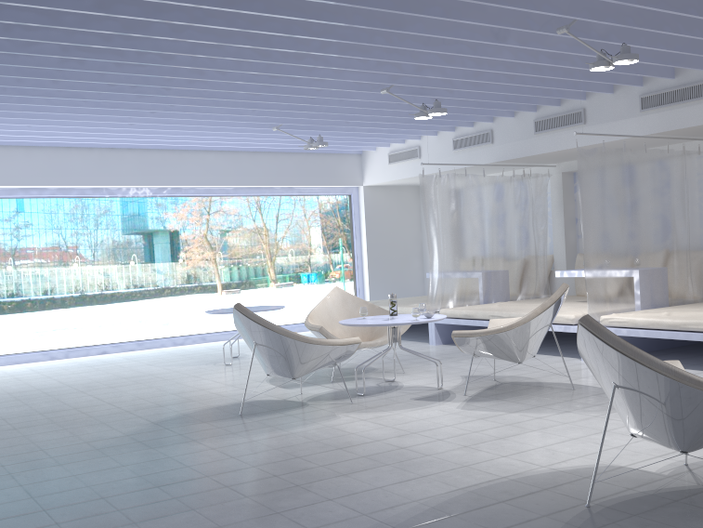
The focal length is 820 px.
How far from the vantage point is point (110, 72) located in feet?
20.1

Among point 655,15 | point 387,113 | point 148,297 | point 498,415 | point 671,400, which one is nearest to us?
point 671,400

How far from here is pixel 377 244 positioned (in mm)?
11936

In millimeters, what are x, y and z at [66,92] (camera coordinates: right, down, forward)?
(-2353, -1415, 6958)

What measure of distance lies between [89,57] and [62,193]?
4465 mm

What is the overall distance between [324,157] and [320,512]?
852 centimetres

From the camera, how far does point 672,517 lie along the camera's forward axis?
3.01m

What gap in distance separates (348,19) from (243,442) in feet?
8.60

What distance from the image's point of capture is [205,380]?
7305 millimetres

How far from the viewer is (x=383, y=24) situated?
5243mm

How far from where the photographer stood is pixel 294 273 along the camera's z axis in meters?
13.2

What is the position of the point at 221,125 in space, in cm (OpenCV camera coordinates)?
(-137, -146, 880)

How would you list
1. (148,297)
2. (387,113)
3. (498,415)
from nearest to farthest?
(498,415) < (387,113) < (148,297)

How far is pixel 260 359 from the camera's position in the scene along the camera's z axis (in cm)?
581

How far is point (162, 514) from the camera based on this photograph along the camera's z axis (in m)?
3.48

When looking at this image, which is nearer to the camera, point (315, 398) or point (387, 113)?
point (315, 398)

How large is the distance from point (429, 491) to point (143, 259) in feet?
29.9

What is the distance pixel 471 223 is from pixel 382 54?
3532mm

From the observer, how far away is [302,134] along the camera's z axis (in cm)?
970

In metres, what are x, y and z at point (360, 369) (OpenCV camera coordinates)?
(0.09, 0.95, 7.40)

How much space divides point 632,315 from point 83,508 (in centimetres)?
476

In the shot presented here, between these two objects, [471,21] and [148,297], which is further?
[148,297]

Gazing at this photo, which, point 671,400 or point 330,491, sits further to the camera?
point 330,491
